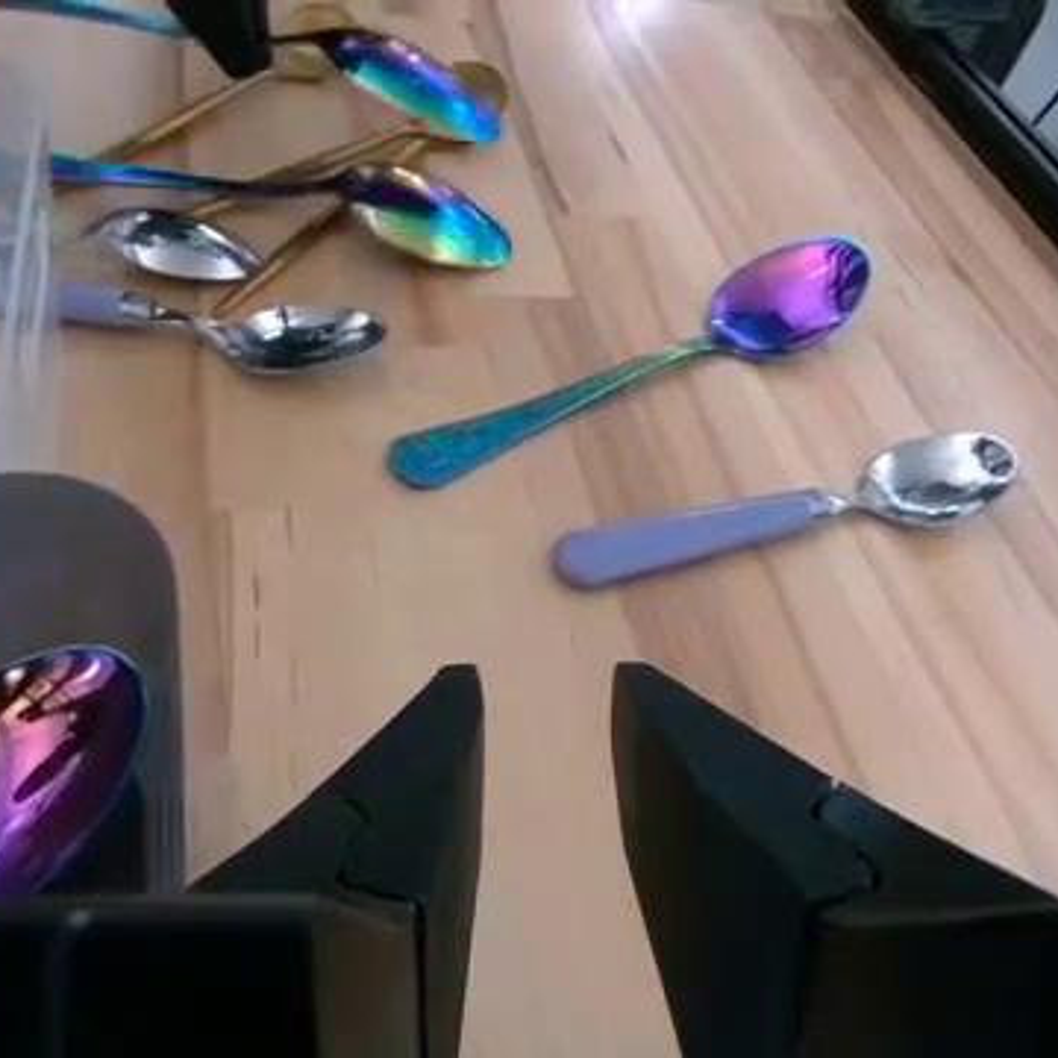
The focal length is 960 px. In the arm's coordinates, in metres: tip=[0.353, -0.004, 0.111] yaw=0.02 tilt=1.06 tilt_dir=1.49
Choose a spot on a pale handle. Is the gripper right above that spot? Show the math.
Pale handle: pixel (692, 542)
Going straight down, the gripper lands at: (418, 979)
Gap right in the picture ~ 0.075 m
Gap up in the picture ~ 0.123 m
Picture right, in the arm's axes = (cos(yaw), sin(yaw)) = (cos(0.02), sin(0.02)) = (1.000, 0.020)
Picture up, in the arm's axes = (-sin(yaw), cos(yaw)) = (-0.020, 1.000)
Move = gap right * picture right + gap up * picture up = 0.075 * (1.000, 0.020) + 0.123 * (-0.020, 1.000) = (0.073, 0.124) m
Target = tip + move = (0.353, -0.004) + (0.073, 0.124) = (0.426, 0.120) m
Distance to move = sqrt(0.073**2 + 0.124**2) = 0.144 m
Lined up (within 0.02 m)? 0.144 >= 0.02, so no
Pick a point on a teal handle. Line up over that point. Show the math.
Teal handle: pixel (495, 436)
Going straight down, the gripper lands at: (418, 979)
Gap right in the picture ~ 0.017 m
Gap up in the picture ~ 0.158 m
Picture right, in the arm's axes = (cos(yaw), sin(yaw)) = (cos(0.02), sin(0.02)) = (1.000, 0.020)
Picture up, in the arm's axes = (-sin(yaw), cos(yaw)) = (-0.020, 1.000)
Move = gap right * picture right + gap up * picture up = 0.017 * (1.000, 0.020) + 0.158 * (-0.020, 1.000) = (0.014, 0.158) m
Target = tip + move = (0.353, -0.004) + (0.014, 0.158) = (0.367, 0.154) m
Distance to move = sqrt(0.014**2 + 0.158**2) = 0.159 m
Lined up to begin with (within 0.02 m)? 0.159 >= 0.02, so no
